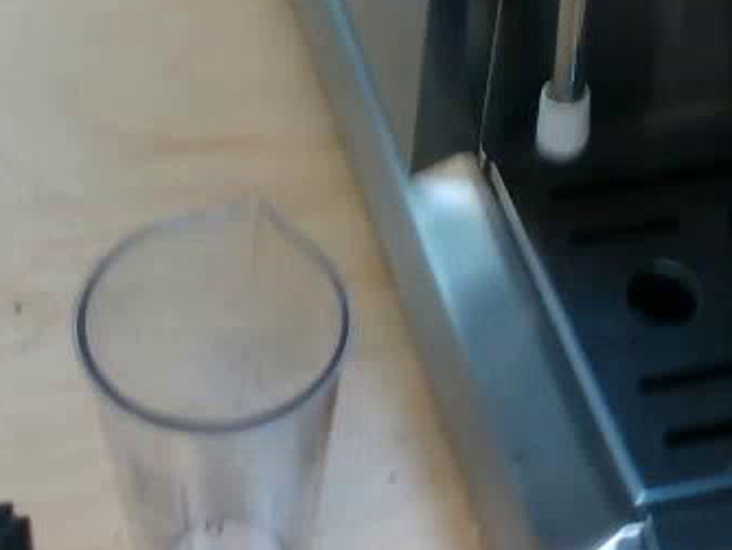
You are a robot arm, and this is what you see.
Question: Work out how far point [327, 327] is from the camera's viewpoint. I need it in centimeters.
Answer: 26.1 centimeters

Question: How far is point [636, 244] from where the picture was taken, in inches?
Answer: 13.6 inches

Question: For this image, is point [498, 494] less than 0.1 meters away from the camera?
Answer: No

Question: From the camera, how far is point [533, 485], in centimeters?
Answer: 30.5 centimeters

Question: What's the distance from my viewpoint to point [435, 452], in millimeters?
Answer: 369 millimeters

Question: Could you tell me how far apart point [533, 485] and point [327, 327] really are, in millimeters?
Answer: 74 millimeters

